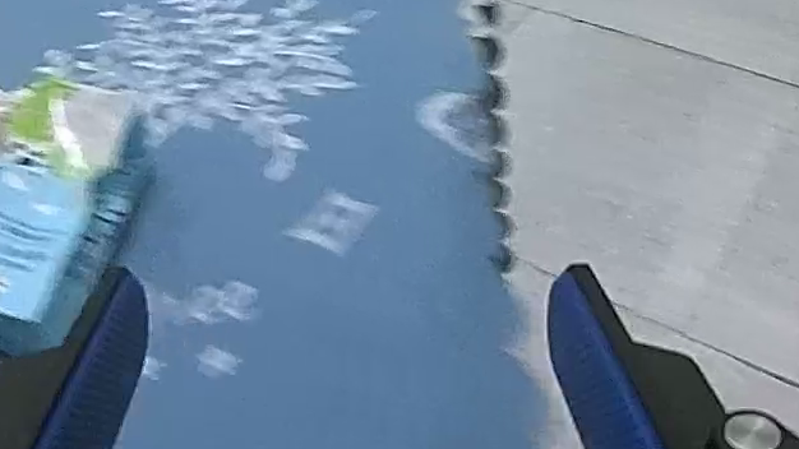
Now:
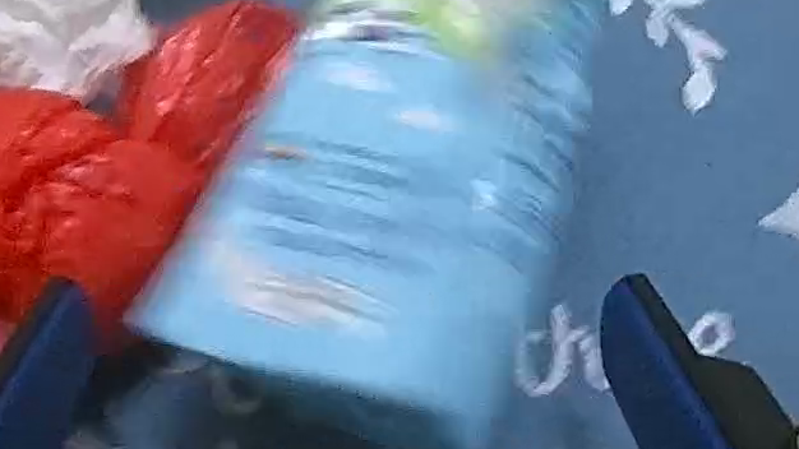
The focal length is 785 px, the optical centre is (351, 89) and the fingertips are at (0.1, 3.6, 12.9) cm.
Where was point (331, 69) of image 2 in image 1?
[5, 176]
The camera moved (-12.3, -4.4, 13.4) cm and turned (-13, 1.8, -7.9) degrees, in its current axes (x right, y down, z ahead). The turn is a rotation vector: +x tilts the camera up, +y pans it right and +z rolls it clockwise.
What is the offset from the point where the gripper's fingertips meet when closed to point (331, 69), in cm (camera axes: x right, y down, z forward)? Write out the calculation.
Match in image 1: (5, 176)
Lens distortion: too large to triangulate
Depth: about 13.5 cm
Right of the camera = (x - centre x) * depth / focal length = (331 - 351) * 13.5 / 785 = -0.3 cm
Down from the camera = (y - centre y) * depth / focal length = (69 - 89) * 13.5 / 785 = -0.3 cm
Offset = (right, down, depth) - fingertips = (-0.3, -0.3, 13.5) - (0.1, 3.6, 12.9) = (-0.4, -3.9, 0.6) cm
If I closed now, would that point be between the fingertips? no
